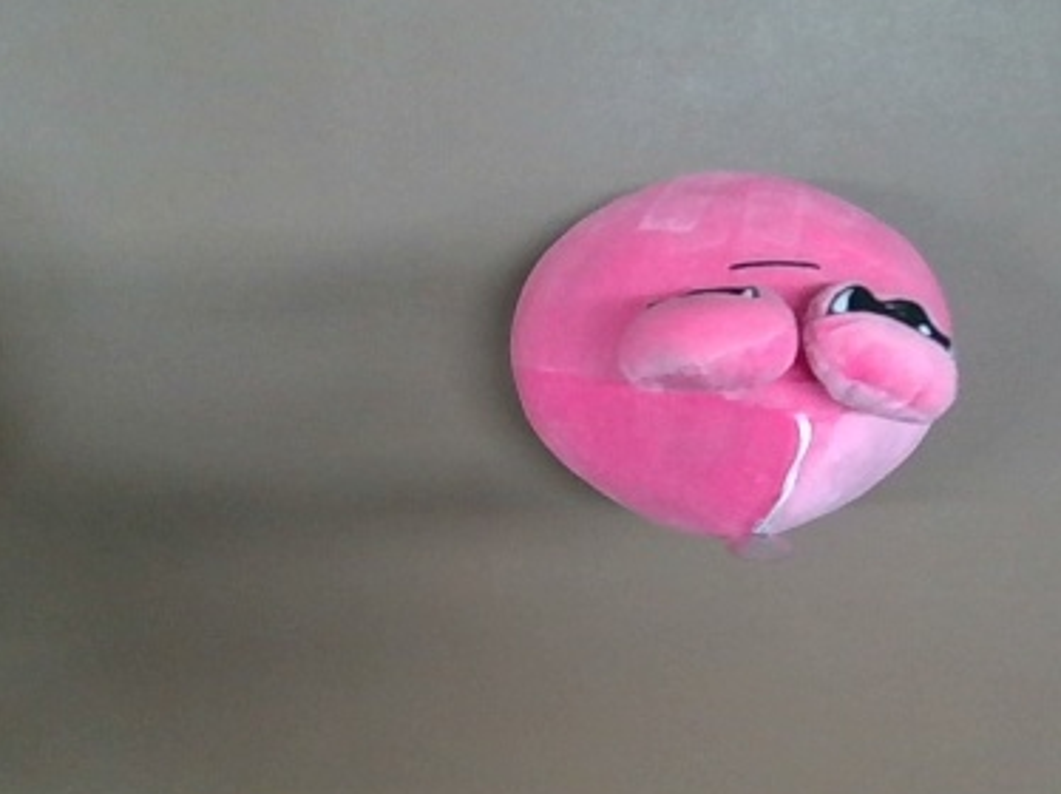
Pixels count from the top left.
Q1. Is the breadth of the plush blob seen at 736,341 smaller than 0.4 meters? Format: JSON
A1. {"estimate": true}

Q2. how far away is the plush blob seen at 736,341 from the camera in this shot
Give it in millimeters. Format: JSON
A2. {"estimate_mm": 350}

